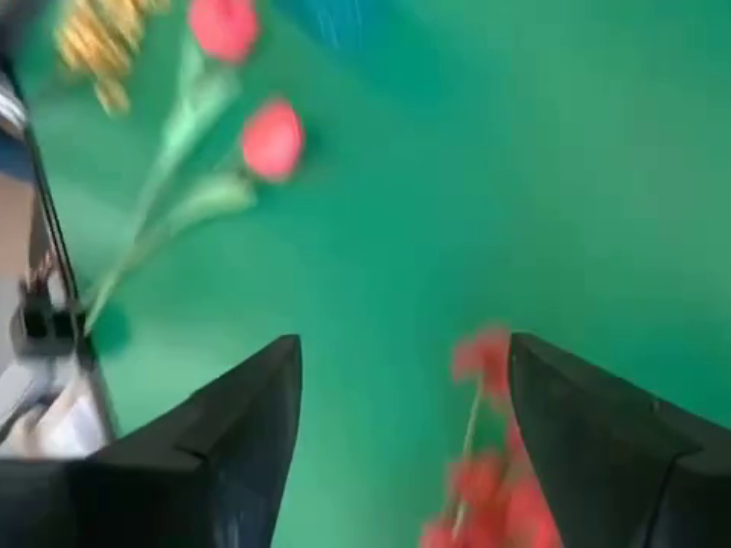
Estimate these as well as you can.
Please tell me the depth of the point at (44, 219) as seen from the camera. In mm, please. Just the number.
542
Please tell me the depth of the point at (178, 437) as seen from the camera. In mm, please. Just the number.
61
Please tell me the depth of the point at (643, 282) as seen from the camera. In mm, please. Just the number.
218
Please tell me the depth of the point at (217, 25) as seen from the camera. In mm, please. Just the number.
364
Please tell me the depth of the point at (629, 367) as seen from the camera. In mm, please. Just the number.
218
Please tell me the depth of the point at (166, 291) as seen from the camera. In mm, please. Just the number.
415
